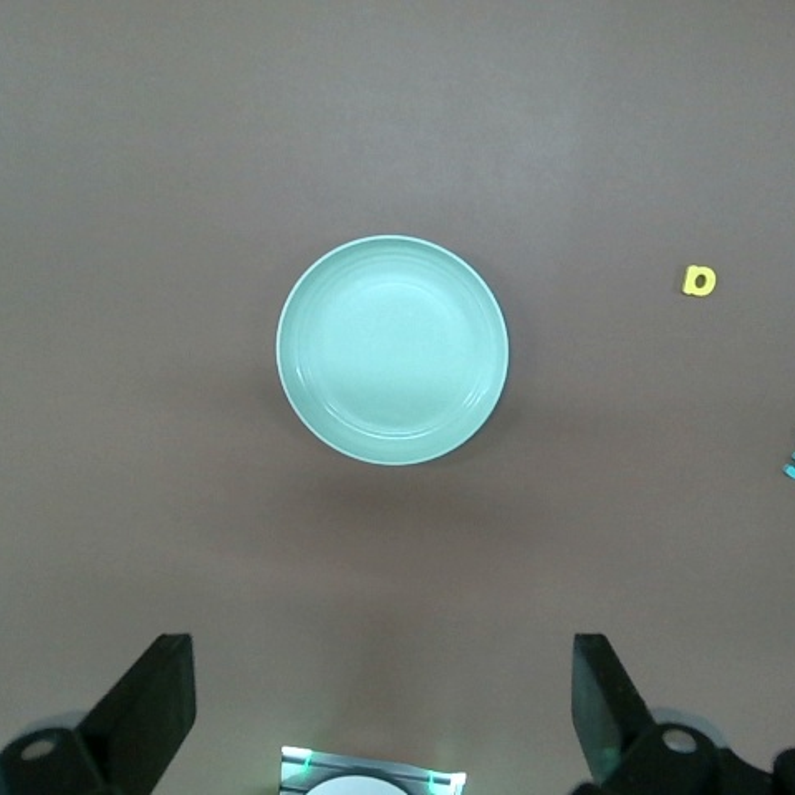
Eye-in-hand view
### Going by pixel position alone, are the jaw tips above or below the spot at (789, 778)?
above

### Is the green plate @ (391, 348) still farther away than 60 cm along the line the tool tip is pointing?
no

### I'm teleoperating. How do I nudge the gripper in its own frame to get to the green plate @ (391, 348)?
2.0 cm left; 7.6 cm up; 40.7 cm forward

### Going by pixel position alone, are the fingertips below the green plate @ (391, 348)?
yes

